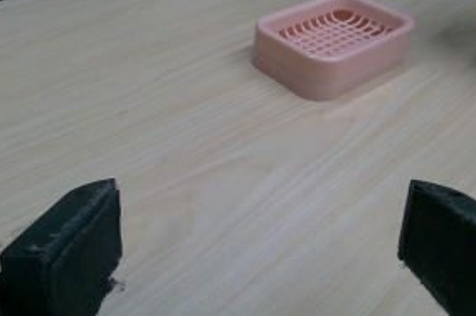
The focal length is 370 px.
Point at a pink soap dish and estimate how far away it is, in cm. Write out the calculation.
Position in the image: (332, 42)
Edges: (260, 69), (413, 22)
Apparent span = sqrt((413 - 260)**2 + (69 - 22)**2) = 160 px
Physical span ~ 13.1 cm
Depth = focal length * physical span / apparent span = 370 * 13.1 / 160 = 30.3 cm
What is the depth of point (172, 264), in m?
0.183
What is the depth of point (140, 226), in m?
0.198
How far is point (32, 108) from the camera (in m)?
0.263
